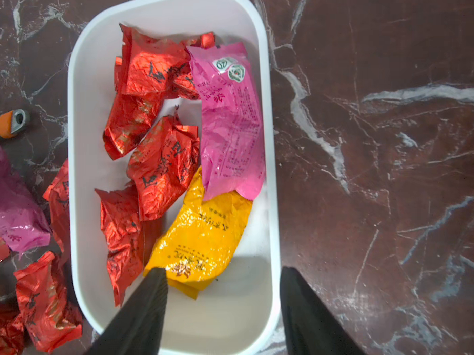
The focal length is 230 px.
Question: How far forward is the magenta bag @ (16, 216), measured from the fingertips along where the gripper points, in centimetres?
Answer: 12.6

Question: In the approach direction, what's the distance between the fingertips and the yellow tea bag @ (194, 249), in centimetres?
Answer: 7.4

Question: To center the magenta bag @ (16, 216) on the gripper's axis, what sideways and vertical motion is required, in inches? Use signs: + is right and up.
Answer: -8.8, -3.3

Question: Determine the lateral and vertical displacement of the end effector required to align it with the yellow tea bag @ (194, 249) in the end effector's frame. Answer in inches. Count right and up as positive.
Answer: -0.9, -2.7

